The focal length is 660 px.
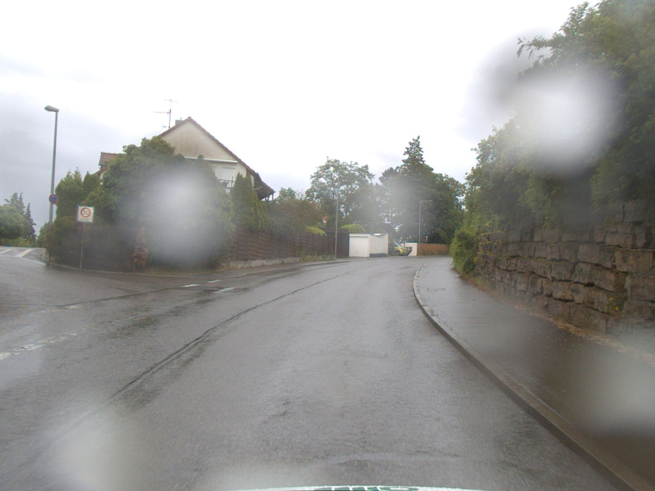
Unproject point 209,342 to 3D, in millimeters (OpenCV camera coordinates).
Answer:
(-1851, 1448, 10374)

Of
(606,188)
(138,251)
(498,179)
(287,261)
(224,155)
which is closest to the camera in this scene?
(606,188)

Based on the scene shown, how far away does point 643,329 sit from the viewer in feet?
31.4

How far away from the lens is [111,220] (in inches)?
1185

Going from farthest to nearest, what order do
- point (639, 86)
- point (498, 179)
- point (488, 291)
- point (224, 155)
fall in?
point (224, 155) → point (488, 291) → point (498, 179) → point (639, 86)

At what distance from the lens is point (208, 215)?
27.0 meters

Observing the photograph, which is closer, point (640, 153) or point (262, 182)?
point (640, 153)

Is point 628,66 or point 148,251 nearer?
point 628,66

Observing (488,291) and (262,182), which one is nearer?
(488,291)

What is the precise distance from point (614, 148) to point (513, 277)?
9.15m

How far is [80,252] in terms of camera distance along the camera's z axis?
26.5 m

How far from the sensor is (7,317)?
12.2 m

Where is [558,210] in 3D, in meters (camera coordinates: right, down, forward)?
(4.19, -0.62, 11.99)

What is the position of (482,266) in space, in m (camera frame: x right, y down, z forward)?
(5.69, 0.73, 24.15)

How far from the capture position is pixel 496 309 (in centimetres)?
1543

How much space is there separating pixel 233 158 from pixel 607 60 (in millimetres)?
34232

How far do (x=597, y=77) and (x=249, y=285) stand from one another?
54.2 ft

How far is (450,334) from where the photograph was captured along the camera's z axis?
11367 millimetres

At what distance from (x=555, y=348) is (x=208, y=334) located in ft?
18.4

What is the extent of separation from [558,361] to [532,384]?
5.20 ft

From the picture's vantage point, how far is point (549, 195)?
40.8 ft

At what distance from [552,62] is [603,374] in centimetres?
367

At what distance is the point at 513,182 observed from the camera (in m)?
16.2
